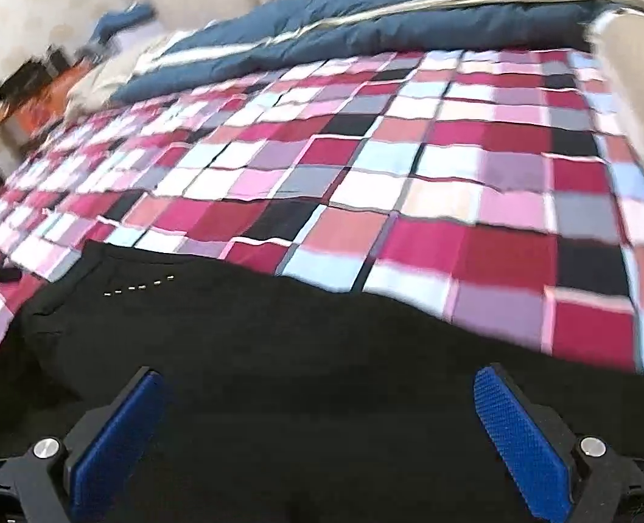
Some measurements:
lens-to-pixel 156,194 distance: 49.0 cm
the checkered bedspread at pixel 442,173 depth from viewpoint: 36.4 cm
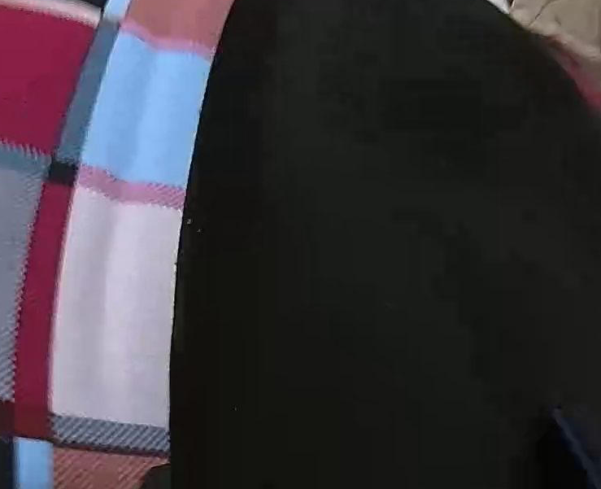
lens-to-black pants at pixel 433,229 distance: 13.6 cm
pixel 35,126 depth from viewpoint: 11.6 cm
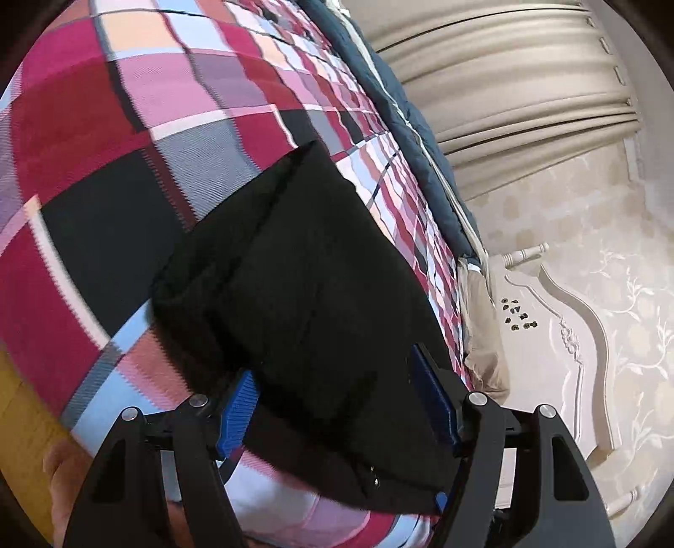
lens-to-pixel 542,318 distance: 90.6 cm
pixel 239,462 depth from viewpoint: 8.8 cm
